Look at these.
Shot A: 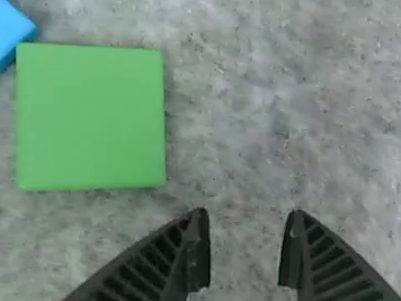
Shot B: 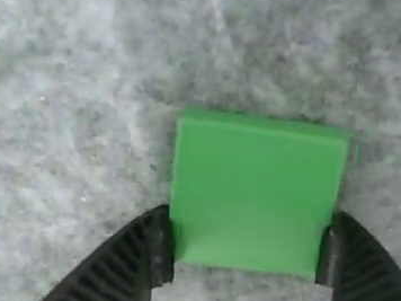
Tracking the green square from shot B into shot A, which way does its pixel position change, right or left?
left
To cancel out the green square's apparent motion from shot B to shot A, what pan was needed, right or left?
left
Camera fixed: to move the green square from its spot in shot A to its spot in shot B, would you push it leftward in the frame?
no
